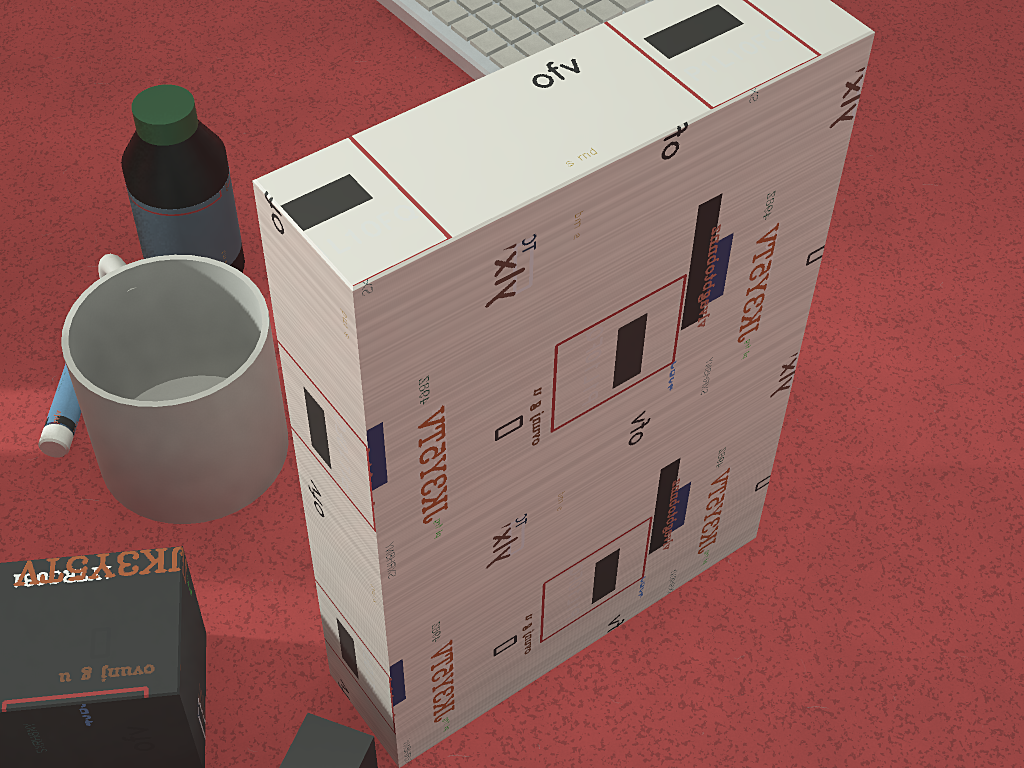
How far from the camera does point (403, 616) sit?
0.551m

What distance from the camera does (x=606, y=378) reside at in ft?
1.738

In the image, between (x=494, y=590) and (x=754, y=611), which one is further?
(x=754, y=611)

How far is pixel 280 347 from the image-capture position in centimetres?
49.7

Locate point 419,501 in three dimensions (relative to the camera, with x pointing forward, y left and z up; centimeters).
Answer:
(50.7, 3.1, -3.9)

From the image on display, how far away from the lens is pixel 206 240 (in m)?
0.775

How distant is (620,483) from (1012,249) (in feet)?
1.170

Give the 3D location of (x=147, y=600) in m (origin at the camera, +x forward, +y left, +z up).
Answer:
(0.604, 0.144, -0.085)

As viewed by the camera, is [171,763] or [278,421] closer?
[171,763]

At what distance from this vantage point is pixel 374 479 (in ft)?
1.580

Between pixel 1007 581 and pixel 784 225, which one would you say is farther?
pixel 1007 581

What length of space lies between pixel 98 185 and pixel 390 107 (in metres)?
0.175

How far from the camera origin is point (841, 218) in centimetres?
85.0

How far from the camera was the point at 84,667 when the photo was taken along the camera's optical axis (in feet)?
1.918

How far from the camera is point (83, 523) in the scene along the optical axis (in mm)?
712

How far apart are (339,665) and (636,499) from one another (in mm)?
144

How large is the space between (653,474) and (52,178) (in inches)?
17.18

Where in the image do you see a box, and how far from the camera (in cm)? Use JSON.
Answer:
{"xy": [551, 340], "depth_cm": 49.2}

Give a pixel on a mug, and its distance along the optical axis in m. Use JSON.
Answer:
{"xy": [173, 355], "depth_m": 0.751}
